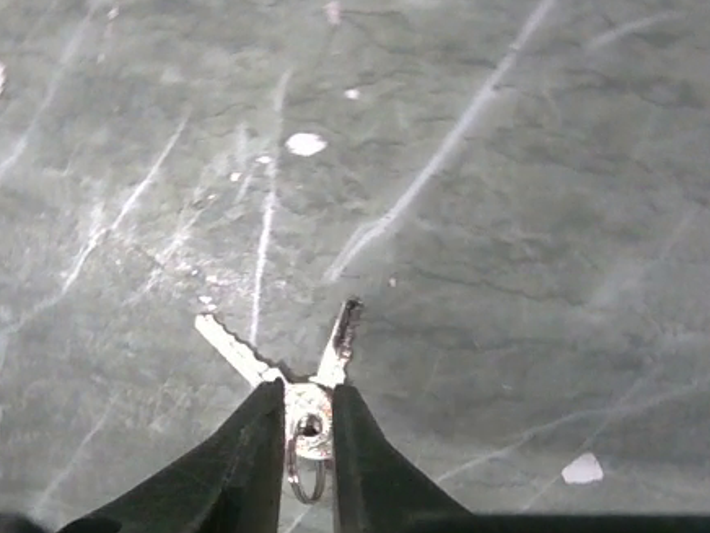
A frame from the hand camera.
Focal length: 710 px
<question>Of the point at (394, 489) and the point at (290, 287), which sits deeper in the scene? Use a full sentence.</question>
<answer>Between the point at (394, 489) and the point at (290, 287), the object deeper in the scene is the point at (290, 287).</answer>
<question>Based on this photo, what's the distance between the point at (186, 333) and the point at (90, 497)? Use a full sentence.</question>
<answer>Going straight from the point at (186, 333) to the point at (90, 497) covers 61 millimeters.</answer>
<question>which is deeper the point at (363, 142) or the point at (90, 497)
Use a full sentence.</question>
<answer>Of the point at (363, 142) and the point at (90, 497), the camera is farther from the point at (90, 497).</answer>
<question>Find the depth of the point at (74, 255). Use a full sentence.</question>
<answer>In this image, the depth of the point at (74, 255) is roughly 175 millimeters.</answer>
<question>What's the range from the camera to the point at (186, 333)? Use a full sentence.</question>
<answer>Measured from the camera, the point at (186, 333) is 178 millimeters away.</answer>
<question>Find the depth of the point at (406, 96). Use a full sentence.</question>
<answer>The camera depth at the point at (406, 96) is 159 millimeters.</answer>
